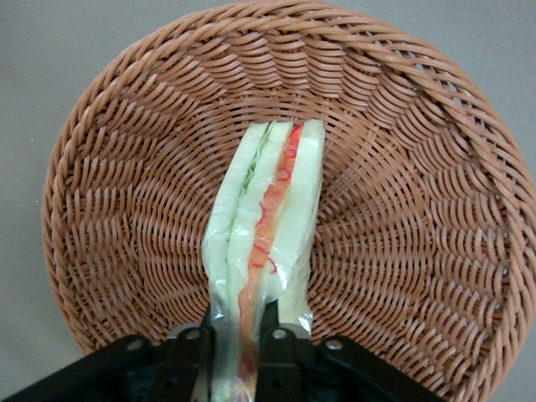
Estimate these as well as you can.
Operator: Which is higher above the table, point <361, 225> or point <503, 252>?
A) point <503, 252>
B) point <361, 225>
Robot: A
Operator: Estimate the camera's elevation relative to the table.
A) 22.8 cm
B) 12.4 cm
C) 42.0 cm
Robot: A
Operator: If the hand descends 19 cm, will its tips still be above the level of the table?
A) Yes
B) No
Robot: B
